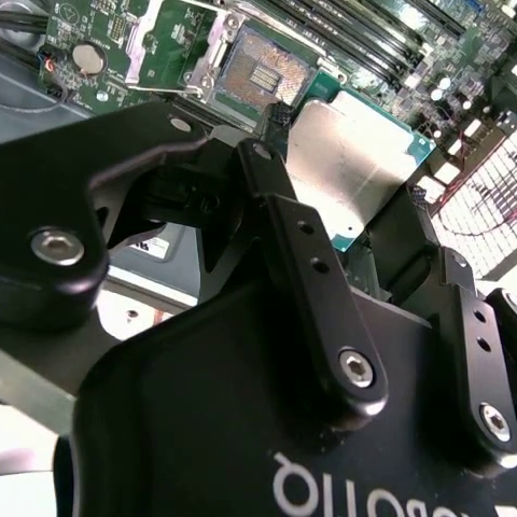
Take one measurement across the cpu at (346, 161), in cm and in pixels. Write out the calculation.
True span ≈ 4.5 cm
Endpoints: (297, 118), (388, 198)
Span in pixels = √((388 - 297)² + (198 - 118)²) = 121 px
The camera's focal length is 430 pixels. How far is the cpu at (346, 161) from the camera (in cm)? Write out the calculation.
Distance = focal length × true span / span in pixels = 430 × 4.5 / 121 = 16.0 cm
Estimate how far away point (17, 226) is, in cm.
6.4
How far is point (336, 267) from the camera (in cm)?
8.7
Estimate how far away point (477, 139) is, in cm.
32.1
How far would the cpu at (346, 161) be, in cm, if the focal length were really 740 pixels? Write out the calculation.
Distance = focal length × true span / span in pixels = 740 × 4.5 / 121 = 27.5 cm
